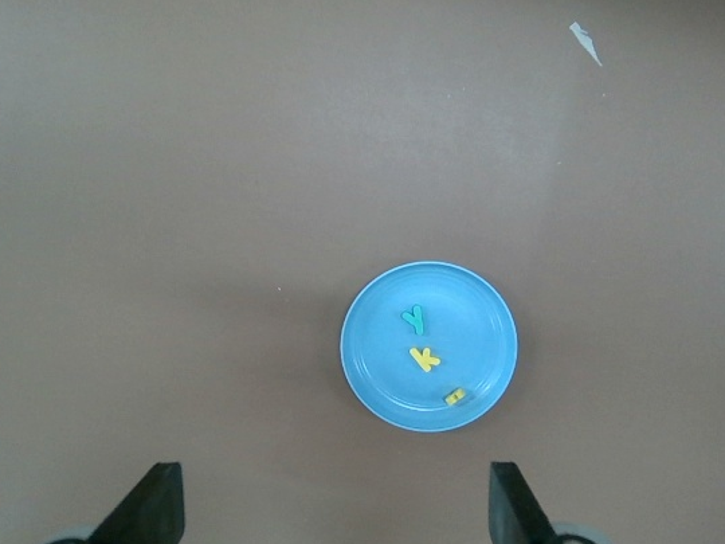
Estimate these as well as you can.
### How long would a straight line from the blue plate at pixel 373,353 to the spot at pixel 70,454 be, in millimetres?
I get 409 mm.

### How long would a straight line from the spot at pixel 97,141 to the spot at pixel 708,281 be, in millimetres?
I get 712 mm.

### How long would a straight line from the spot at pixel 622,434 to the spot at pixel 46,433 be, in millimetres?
I get 706 mm.

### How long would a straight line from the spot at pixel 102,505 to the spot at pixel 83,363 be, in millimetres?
I get 188 mm.

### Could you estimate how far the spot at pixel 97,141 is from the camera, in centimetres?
Approximately 60.0 cm.

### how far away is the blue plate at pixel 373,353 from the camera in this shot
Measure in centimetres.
Its depth is about 60.4 cm.

